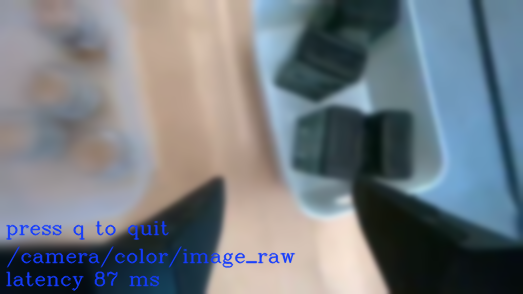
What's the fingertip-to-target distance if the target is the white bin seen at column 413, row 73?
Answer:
194 millimeters
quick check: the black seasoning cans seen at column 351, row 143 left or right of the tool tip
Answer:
right
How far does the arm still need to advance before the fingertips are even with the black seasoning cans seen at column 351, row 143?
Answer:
105 millimeters
